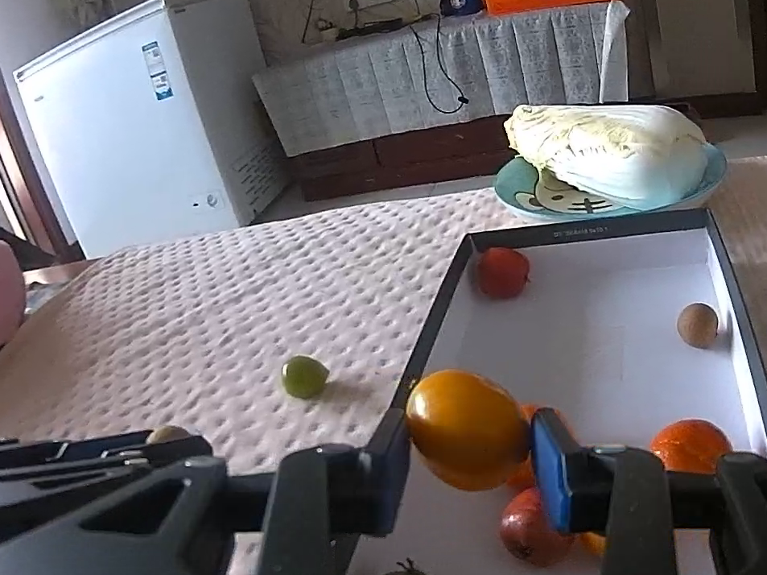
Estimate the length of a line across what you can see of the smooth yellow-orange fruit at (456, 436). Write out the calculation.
Physical size ≈ 2.7 cm
Edge pixels: (426, 463), (509, 393)
Apparent size = sqrt((509 - 426)^2 + (463 - 393)^2) = 109 px
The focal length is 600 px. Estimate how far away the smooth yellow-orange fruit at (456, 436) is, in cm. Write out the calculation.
Depth = focal length * physical size / apparent size = 600 * 2.7 / 109 = 14.9 cm
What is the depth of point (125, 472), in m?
0.15
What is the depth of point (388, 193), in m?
1.98
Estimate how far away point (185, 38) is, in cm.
164.2
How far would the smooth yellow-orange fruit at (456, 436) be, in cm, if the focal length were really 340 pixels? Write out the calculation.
Depth = focal length * physical size / apparent size = 340 * 2.7 / 109 = 8.4 cm
